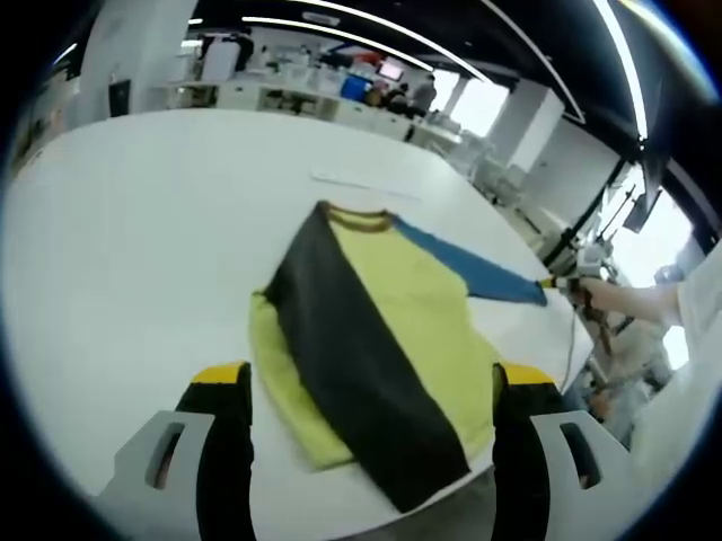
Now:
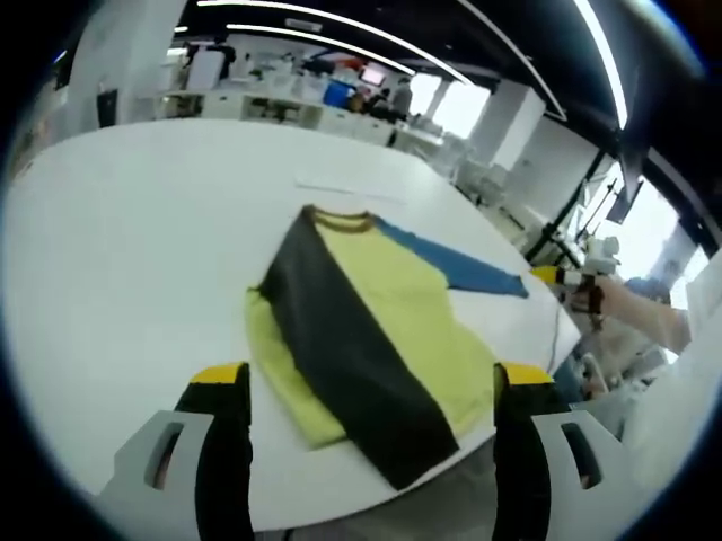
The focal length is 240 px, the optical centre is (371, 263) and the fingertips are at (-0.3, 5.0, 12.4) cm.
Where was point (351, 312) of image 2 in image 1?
[364, 321]
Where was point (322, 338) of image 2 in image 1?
[331, 350]
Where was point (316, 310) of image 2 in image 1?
[326, 318]
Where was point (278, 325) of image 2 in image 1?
[283, 334]
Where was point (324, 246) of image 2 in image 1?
[338, 245]
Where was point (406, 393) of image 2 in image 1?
[418, 410]
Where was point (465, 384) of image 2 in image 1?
[479, 401]
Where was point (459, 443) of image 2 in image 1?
[470, 465]
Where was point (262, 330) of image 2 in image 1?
[266, 339]
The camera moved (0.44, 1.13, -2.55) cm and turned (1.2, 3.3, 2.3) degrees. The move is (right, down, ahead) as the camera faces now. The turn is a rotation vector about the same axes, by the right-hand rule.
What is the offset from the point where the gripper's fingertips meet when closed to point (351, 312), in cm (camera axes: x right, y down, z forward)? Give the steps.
Match in image 1: (364, 321)
Lens distortion: small
With the camera's turn undone = (364, 321) rotated by (-1.2, -3.3, -2.3) degrees = (353, 327)
Disparity in y = 327 − 312 = 15 px
Pixels from centre = 327 − 263 = 64 px
Depth = (focal length × move down − pixels from centre × move ahead) ÷ disparity = (240 × 1.13 − 64 × (-2.55)) ÷ 15 = (271.2 − (-163.2)) ÷ 15 = 434.4 ÷ 15 = 29.0 cm
Right of the camera = (x − centre x) × depth ÷ focal length = (351 − 371) × 29.0 ÷ 240 = -2.4 cm
Down from the camera = (y − centre y) × depth ÷ focal length = (312 − 263) × 29.0 ÷ 240 = 5.9 cm
Offset = (right, down, depth) − fingertips = (-2.4, 5.9, 29.0) − (-0.3, 5.0, 12.4) = (-2.1, 0.9, 16.6) cm
Is that point where the fingertips would close? no
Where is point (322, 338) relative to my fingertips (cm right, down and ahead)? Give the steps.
Match in image 1: (331, 350)
Lens distortion: small
With the camera's turn undone = (331, 350) rotated by (-1.2, -3.3, -2.3) degrees = (320, 359)
Disparity in y = 359 − 338 = 21 px
Pixels from centre = 359 − 263 = 96 px
Depth = (focal length × move down − pixels from centre × move ahead) ÷ disparity = (240 × 1.13 − 96 × (-2.55)) ÷ 21 = (271.2 − (-244.8)) ÷ 21 = 516 ÷ 21 = 24.6 cm
Right of the camera ≈ -5.3 cm
Down from the camera ≈ 8.1 cm
Offset = (right, down, depth) − fingertips = (-5.3, 8.1, 24.6) − (-0.3, 5.0, 12.4) = (-5.0, 3.1, 12.2) cm
Is that point where the fingertips would close? no
